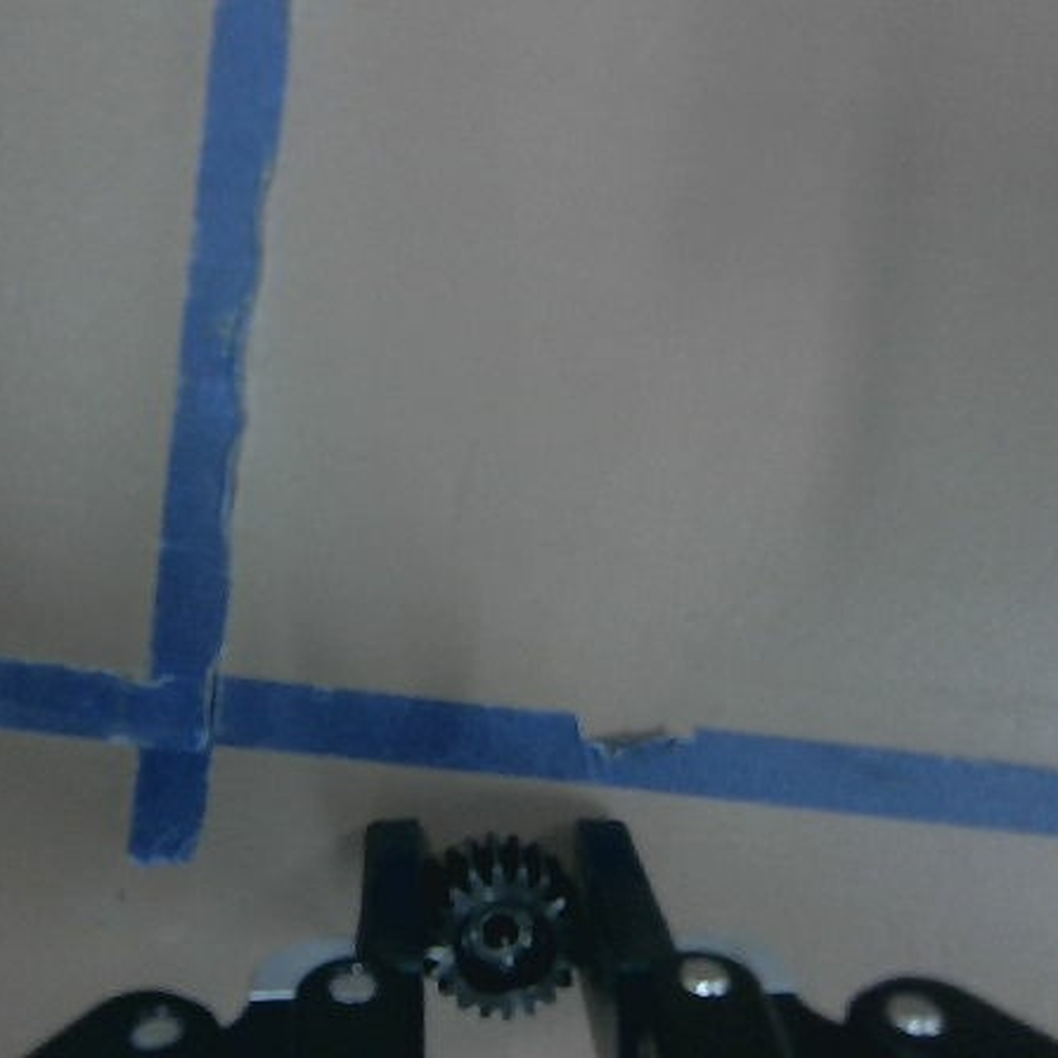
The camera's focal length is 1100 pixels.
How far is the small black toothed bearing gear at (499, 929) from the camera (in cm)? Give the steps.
Physical size: about 2.1 cm
Edge pixels: (499, 841), (499, 1014)
Size in the image = 1014 - 841 = 173 px
Distance from the camera = focal length * physical size / size in the image = 1100 * 2.1 / 173 = 13.4 cm
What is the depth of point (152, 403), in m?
0.147
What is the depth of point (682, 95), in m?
0.143
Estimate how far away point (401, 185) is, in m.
0.144
